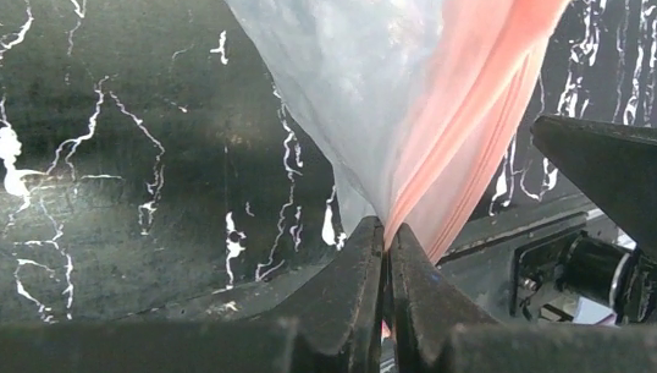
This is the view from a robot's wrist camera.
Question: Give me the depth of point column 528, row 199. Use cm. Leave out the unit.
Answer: 46.5

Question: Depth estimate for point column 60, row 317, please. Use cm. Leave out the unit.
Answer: 25.9

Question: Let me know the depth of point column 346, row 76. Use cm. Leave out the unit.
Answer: 14.3

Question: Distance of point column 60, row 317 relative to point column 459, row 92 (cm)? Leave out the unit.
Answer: 21.7

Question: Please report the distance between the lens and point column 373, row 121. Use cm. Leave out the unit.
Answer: 14.0

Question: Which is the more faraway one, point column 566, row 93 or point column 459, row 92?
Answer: point column 566, row 93

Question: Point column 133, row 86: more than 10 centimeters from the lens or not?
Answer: yes

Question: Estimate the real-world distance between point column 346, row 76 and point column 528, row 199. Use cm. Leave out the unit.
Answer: 37.0

